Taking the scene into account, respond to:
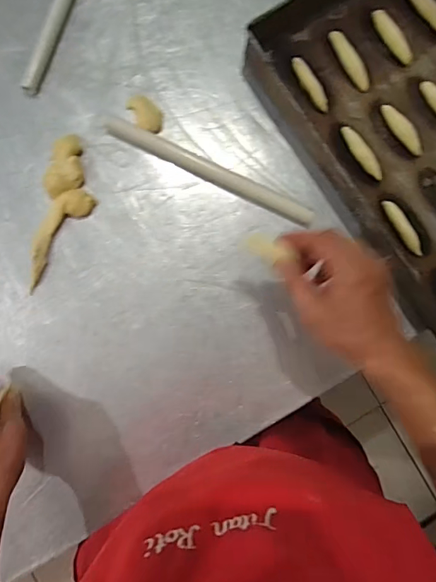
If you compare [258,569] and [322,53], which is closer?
[258,569]

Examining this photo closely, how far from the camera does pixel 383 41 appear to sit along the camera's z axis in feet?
1.909

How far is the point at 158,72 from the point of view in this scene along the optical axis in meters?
0.575

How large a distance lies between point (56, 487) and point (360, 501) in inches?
15.22

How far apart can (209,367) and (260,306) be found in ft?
0.335

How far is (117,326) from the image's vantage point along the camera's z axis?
547 millimetres

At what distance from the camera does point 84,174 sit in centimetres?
55.1

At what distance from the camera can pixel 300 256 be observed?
440 mm

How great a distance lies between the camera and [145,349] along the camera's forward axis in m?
0.551

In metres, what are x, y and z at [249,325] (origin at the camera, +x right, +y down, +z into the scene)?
(0.040, 0.044, 0.571)

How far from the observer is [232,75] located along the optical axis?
58.1 cm

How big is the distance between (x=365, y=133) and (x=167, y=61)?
278mm

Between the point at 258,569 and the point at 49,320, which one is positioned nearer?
the point at 258,569

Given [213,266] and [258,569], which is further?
[213,266]

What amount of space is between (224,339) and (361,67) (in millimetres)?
396

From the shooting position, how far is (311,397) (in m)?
0.564

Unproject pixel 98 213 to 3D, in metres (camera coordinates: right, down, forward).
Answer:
(-0.156, -0.101, 0.558)

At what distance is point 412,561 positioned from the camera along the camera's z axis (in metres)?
0.254

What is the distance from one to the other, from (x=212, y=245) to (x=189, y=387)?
18.5 centimetres

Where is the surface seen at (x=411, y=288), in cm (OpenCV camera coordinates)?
(24.0, -0.3, 56.2)

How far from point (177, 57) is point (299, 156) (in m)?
0.211
